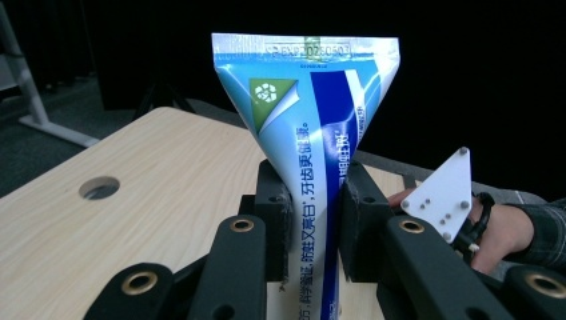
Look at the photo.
Can you tell if the point at 390,183 is closer to the camera than the point at 48,196? Return a boolean.
False
Can you tell if the point at 155,90 is closer to the camera than the point at 282,192? Return a boolean.
False
Can you tell if the point at 54,246 is closer to the camera than the point at 473,170? Return a boolean.
True
Compute the depth of the point at 355,100 in camera coordinates. Use a full sentence.
Looking through the camera, the point at 355,100 is about 8.8cm away.
Determine the distance from the point at 48,196 to the point at 155,90. Use a full sentence.
A straight line from the point at 48,196 to the point at 155,90 would be 124.6cm long.
